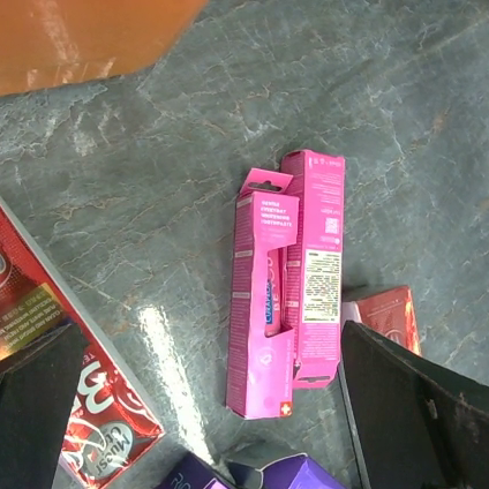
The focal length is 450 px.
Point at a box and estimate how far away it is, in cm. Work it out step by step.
Position in the image: (314, 258)
Opposite edges: (313, 152), (313, 386)
Apparent size = 386 - 152 = 234 px
Physical size ≈ 17.6 cm
Depth = focal length × physical size / apparent size = 450 × 17.6 / 234 = 33.8 cm
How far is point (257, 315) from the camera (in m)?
0.315
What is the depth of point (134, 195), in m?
0.315
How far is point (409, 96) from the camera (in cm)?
42.4
